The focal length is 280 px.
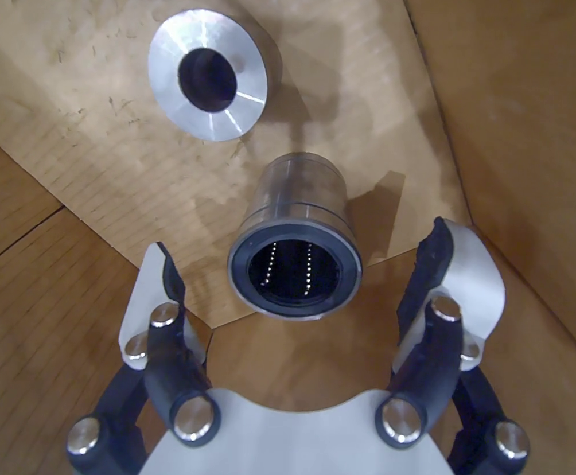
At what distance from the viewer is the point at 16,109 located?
0.461 ft

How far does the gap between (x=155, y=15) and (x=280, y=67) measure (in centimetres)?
5.7

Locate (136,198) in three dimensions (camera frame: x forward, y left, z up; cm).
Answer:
(16.9, 9.1, 2.3)

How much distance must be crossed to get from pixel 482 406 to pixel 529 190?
6.9 centimetres

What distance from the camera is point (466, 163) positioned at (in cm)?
12.5

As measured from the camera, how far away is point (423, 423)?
2.10 inches

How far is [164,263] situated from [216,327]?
0.16 metres

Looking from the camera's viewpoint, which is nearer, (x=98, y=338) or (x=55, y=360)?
(x=55, y=360)

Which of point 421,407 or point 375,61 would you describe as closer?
point 421,407

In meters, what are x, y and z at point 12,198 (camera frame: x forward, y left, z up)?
(0.152, 0.152, 0.022)

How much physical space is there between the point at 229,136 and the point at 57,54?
0.349 feet

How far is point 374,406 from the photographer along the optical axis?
58 mm

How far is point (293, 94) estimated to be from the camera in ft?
0.42

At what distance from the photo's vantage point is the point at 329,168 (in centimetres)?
13.7

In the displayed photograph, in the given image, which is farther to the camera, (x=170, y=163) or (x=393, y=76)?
(x=170, y=163)

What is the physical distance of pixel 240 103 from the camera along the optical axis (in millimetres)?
87

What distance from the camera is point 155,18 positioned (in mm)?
114

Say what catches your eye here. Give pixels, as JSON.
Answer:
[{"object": "steel cylindrical bearing", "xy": [297, 242]}, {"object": "flat silver flanged ring", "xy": [207, 89]}]
